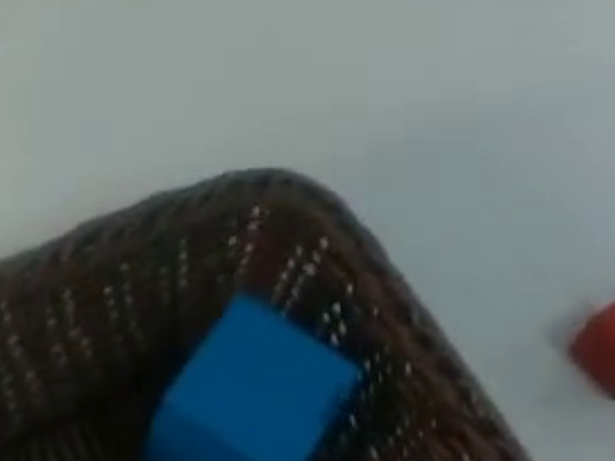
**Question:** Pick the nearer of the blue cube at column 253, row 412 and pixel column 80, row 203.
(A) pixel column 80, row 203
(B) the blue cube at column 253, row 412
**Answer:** B

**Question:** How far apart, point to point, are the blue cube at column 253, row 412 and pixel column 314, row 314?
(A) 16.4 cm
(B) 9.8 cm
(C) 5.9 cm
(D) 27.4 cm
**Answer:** C

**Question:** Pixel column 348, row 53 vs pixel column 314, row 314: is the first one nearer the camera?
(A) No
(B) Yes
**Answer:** A

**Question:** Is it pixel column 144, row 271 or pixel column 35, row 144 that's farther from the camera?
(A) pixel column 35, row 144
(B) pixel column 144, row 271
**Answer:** A

